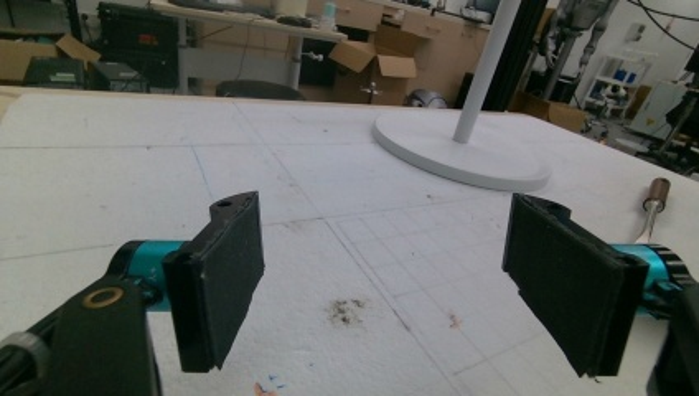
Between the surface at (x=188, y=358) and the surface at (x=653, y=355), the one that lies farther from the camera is the surface at (x=653, y=355).
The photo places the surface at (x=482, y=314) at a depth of 193 mm.
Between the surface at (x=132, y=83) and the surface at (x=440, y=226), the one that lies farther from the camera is the surface at (x=132, y=83).
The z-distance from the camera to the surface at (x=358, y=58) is 2369 mm.
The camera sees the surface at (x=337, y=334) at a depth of 164 mm.
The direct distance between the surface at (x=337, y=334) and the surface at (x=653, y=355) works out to 170 mm.
